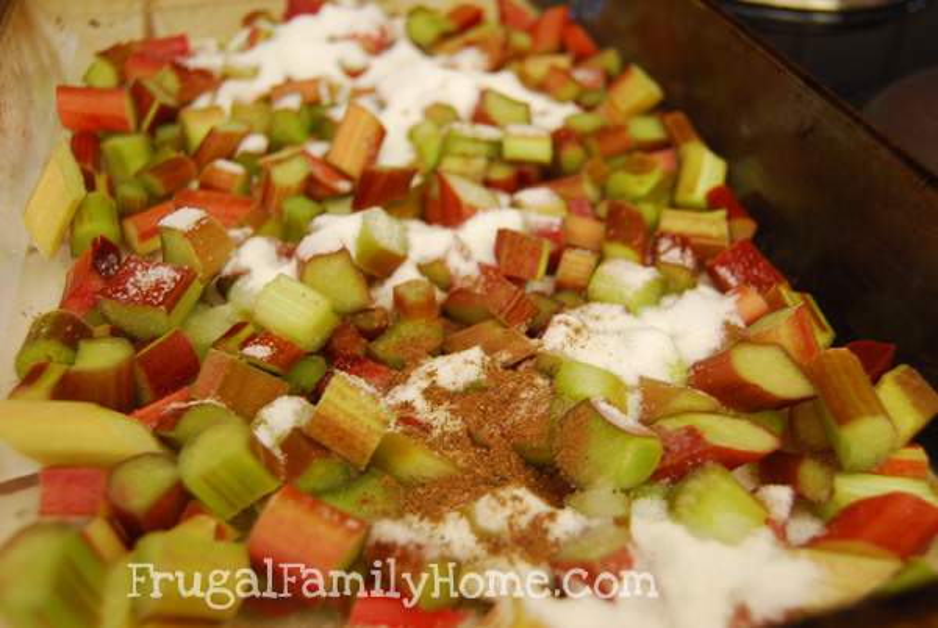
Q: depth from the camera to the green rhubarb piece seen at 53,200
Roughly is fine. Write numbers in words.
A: Three hundred forty-four millimetres.
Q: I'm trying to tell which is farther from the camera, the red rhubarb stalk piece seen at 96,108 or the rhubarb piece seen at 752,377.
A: The red rhubarb stalk piece.
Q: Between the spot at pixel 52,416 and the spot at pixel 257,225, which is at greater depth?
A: The spot at pixel 257,225.
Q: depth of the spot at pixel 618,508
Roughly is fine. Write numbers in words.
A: Two hundred seventy-four millimetres.
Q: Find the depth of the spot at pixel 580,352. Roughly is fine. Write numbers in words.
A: Three hundred ten millimetres.
